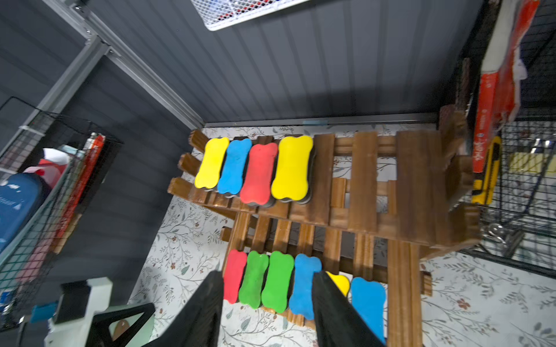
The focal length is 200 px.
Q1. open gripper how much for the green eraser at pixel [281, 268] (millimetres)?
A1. 35 mm

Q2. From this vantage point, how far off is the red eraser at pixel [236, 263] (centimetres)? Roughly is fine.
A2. 33 cm

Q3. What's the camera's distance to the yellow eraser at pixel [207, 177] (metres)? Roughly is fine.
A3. 0.26 m

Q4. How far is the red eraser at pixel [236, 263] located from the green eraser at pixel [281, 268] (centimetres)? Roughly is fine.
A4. 8 cm

